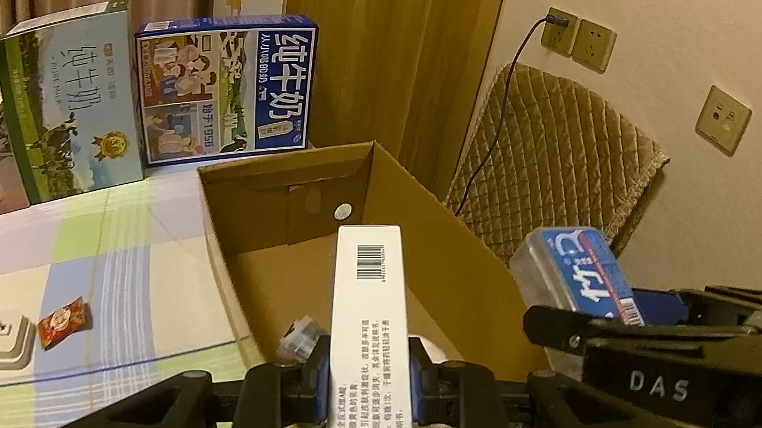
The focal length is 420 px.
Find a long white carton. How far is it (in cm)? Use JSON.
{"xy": [369, 304], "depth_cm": 14.0}
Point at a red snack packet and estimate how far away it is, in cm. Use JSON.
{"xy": [63, 323], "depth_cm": 33.8}
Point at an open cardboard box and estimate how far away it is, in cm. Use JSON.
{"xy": [438, 221], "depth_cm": 40.4}
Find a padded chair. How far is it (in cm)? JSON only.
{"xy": [549, 154], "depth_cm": 73.6}
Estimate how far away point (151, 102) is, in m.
0.531
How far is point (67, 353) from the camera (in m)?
0.332
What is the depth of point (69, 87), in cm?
41.5
